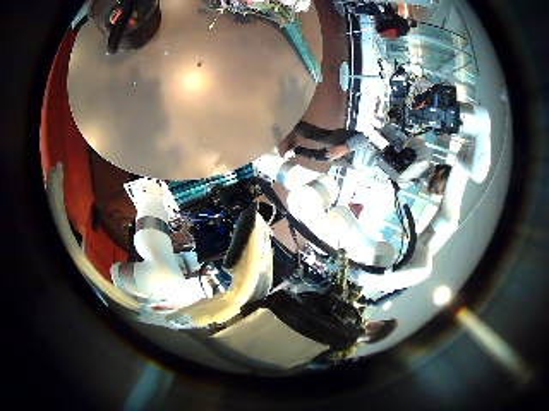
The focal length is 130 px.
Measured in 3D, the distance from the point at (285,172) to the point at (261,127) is 0.17 metres.
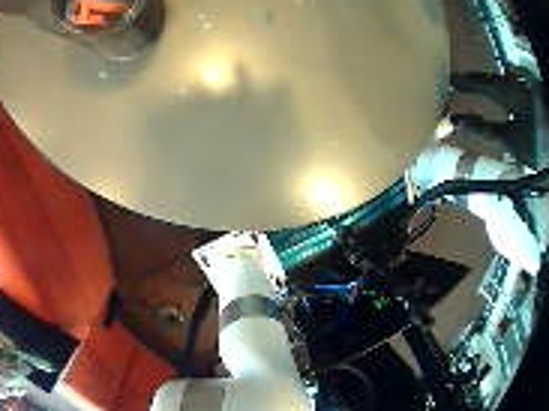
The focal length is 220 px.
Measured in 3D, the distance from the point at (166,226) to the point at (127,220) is 0.20 metres.
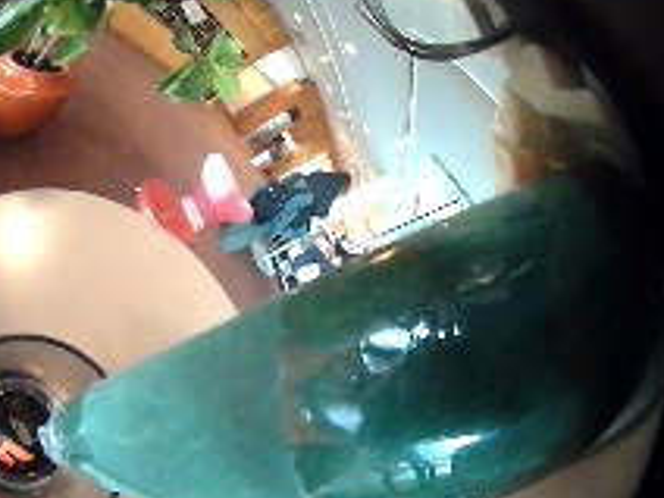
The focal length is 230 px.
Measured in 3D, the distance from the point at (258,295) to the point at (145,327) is 2.45 metres.
